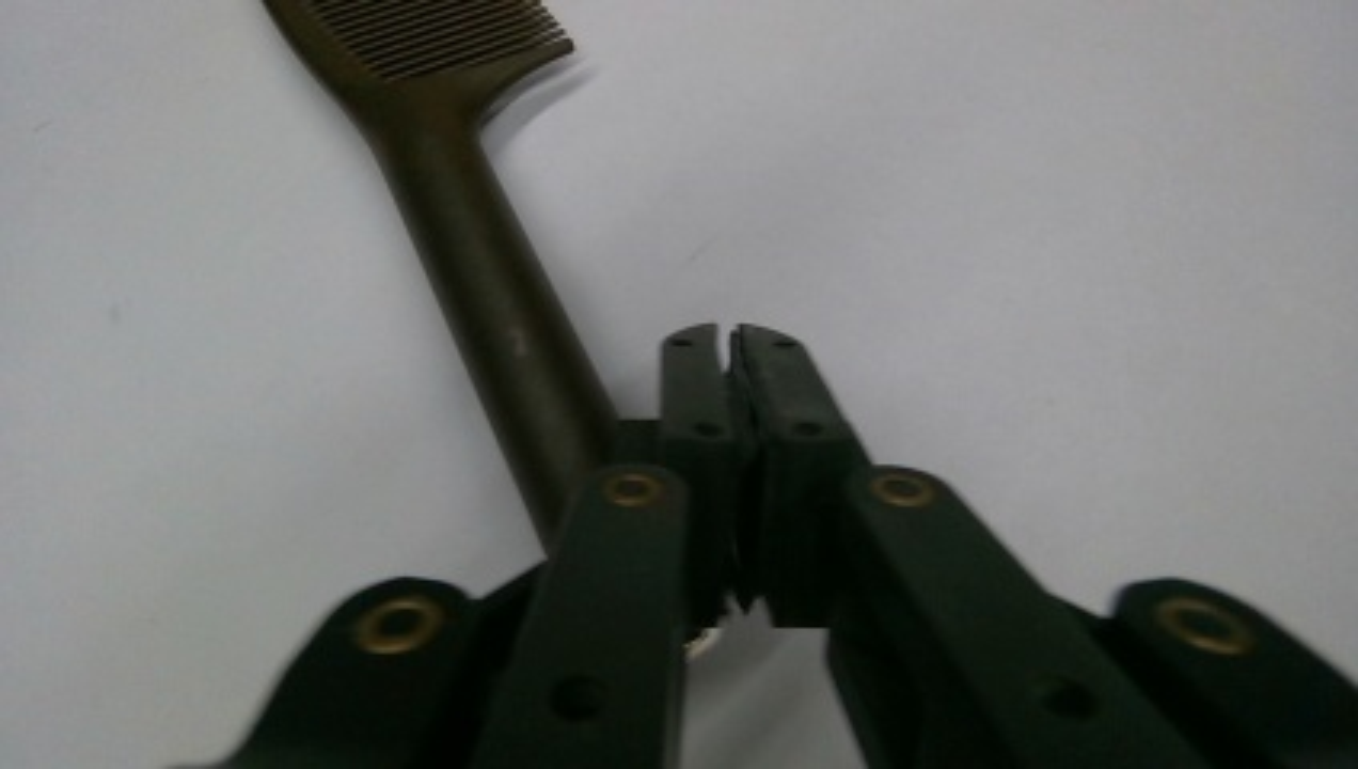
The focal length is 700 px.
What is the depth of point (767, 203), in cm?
13.2
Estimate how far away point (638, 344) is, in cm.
12.3
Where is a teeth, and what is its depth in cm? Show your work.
Pixel: (411, 40)
Edge pixels: (337, 40), (558, 40)
Size in pixels = 558 - 337 = 221 px
Physical size ≈ 4.4 cm
Distance from the camera = focal length × physical size / size in pixels = 700 × 4.4 / 221 = 13.9 cm
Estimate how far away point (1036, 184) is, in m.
0.133
